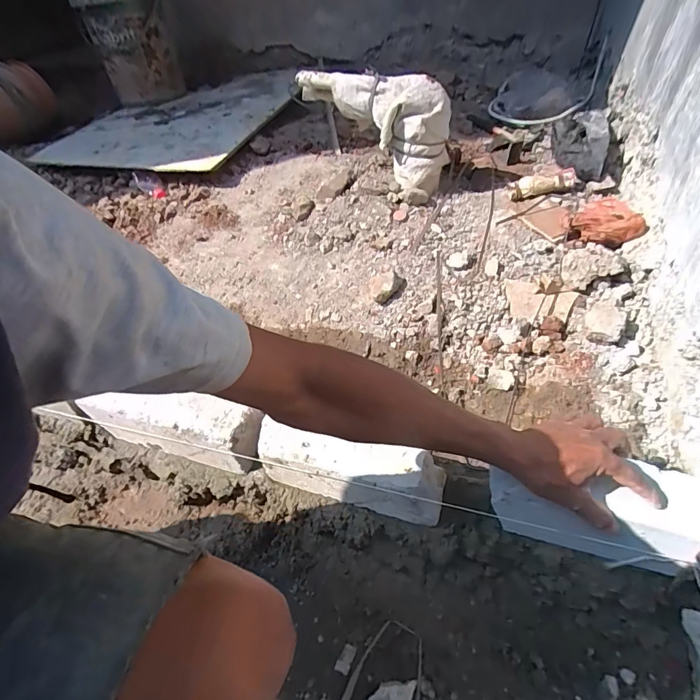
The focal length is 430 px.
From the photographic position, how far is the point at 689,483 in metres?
0.466

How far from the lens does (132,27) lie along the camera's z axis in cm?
144.4

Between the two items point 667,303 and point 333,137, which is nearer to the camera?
point 667,303

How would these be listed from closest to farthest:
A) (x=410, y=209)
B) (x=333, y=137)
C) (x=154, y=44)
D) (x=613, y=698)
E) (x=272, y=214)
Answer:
(x=613, y=698) < (x=410, y=209) < (x=272, y=214) < (x=333, y=137) < (x=154, y=44)

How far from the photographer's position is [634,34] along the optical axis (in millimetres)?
966

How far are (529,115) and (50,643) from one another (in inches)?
58.78

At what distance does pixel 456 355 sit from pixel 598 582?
421 millimetres

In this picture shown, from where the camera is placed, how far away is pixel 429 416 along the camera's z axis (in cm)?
37.8

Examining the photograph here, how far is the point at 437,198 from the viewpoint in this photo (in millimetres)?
1052

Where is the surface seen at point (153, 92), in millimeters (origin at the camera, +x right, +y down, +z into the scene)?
(-704, -922, 1542)

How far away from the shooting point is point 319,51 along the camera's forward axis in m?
1.639

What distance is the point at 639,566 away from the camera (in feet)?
1.588

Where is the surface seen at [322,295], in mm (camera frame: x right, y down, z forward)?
(-59, -118, 933)

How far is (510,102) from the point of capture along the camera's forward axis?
1286 mm

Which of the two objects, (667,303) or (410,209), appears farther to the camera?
(410,209)

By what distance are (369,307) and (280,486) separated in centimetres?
42.1

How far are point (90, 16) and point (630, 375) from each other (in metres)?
1.872

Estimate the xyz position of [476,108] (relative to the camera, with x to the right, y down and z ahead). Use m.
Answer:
(0.388, -0.742, 1.320)

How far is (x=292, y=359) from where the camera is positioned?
326mm

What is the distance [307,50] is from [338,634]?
187.0 centimetres

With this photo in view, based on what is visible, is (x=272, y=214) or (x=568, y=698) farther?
(x=272, y=214)

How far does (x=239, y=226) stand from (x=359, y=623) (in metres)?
0.912

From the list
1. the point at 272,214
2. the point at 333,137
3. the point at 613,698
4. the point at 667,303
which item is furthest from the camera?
the point at 333,137
